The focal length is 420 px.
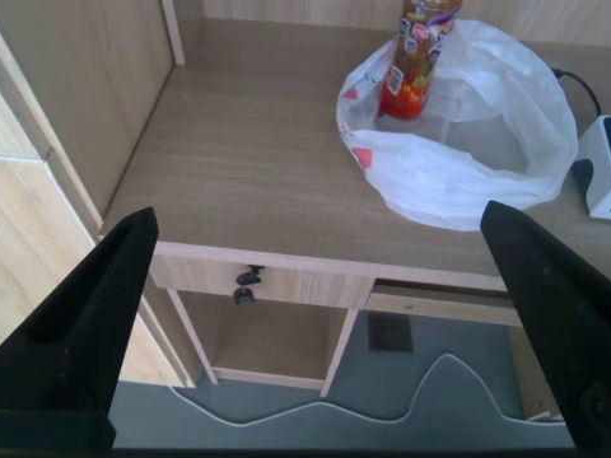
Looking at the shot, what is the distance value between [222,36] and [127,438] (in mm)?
893

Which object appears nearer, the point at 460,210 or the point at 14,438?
the point at 14,438

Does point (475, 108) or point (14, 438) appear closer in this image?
point (14, 438)

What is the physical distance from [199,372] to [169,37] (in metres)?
0.726

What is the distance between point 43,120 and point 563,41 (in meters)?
0.785

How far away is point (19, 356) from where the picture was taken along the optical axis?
7.3 cm

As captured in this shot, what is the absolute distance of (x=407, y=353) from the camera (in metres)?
1.126

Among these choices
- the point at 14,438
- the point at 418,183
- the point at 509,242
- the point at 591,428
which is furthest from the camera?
the point at 418,183

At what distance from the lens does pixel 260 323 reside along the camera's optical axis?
0.989 meters

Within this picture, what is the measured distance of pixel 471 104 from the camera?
612mm

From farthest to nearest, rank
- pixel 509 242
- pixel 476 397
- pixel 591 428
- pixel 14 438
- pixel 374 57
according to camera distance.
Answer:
pixel 476 397 → pixel 374 57 → pixel 509 242 → pixel 591 428 → pixel 14 438

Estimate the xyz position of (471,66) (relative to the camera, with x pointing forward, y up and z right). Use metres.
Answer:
(0.601, 0.223, 0.229)

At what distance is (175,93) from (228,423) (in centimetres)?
76.5

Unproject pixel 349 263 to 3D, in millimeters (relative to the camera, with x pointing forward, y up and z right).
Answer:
(459, -39, 48)

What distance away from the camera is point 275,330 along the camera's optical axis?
984 mm

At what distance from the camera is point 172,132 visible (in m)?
0.555

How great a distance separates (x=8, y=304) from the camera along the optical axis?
64.3 cm

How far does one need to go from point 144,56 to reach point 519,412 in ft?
3.707

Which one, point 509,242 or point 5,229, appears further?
point 5,229

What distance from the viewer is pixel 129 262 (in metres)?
0.105

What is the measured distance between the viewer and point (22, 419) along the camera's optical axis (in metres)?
0.061

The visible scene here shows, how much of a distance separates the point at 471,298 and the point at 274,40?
49.6 centimetres

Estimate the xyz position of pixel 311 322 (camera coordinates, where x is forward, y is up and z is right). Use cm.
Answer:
(100.0, -22.4, 1.5)
